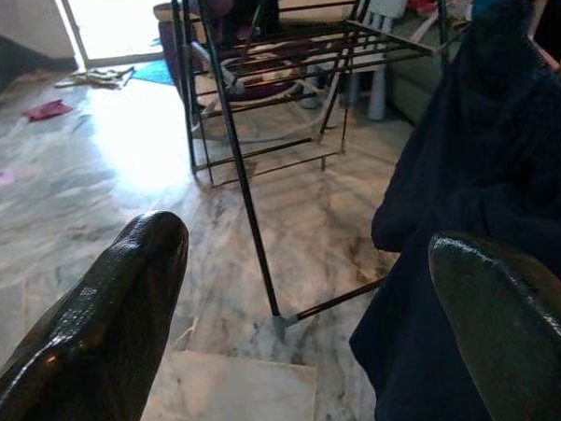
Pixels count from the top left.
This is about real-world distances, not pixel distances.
The Euclidean distance from the spot at <90, 212> to the spot at <268, 344> measures 810 millimeters.
The spot at <268, 344> lies at roughly 889 millimeters from the camera.
Comparing the spot at <131, 360> with the spot at <56, 231>, the object at greater depth is the spot at <56, 231>.
The spot at <32, 281> sits 1061 millimeters from the camera.
The spot at <353, 341> appears at a camera distance of 496 millimeters.
The spot at <225, 242> sits 1167 millimeters from the camera.
Relative to the camera, the spot at <90, 212> sits at a depth of 1302 millimeters.
